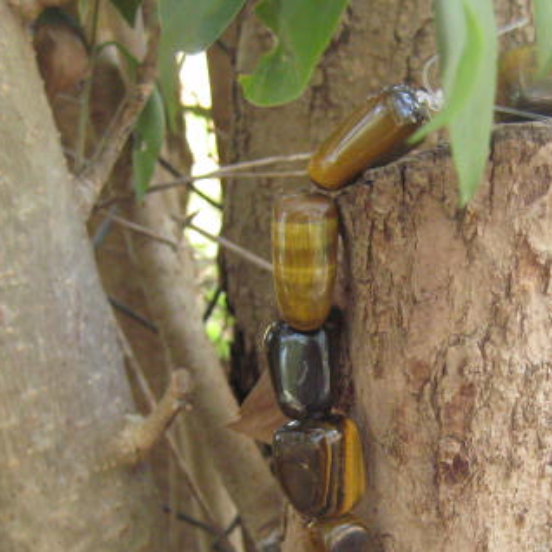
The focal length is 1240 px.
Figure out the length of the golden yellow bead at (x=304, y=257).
about 33 mm

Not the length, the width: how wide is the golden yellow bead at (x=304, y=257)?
about 15 mm

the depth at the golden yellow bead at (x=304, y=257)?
about 301 mm

